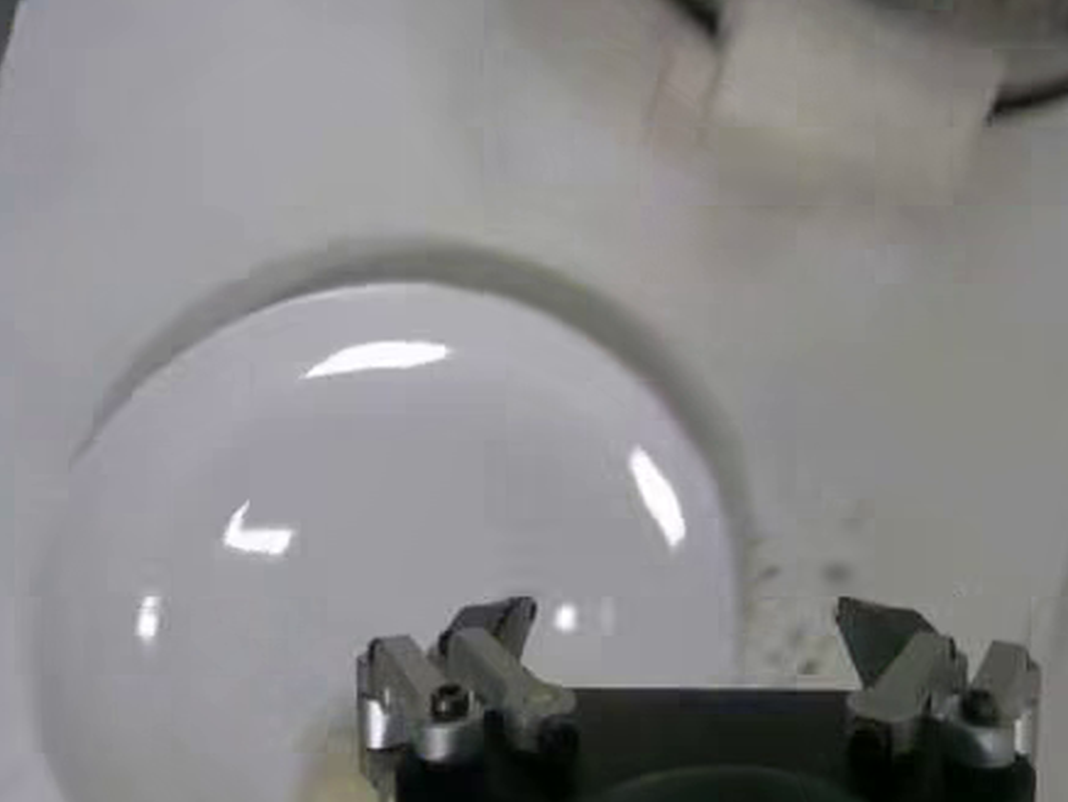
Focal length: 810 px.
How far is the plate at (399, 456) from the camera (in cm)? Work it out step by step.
Physical span ≈ 29.9 cm
Edges: (36, 686), (675, 421)
Span in the image = √((675 - 36)² + (686 - 421)²) = 692 px
Distance = focal length × physical span / span in the image = 810 × 29.9 / 692 = 35.0 cm
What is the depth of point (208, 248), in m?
0.364
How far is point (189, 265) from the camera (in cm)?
36.3
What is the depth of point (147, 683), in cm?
35.6
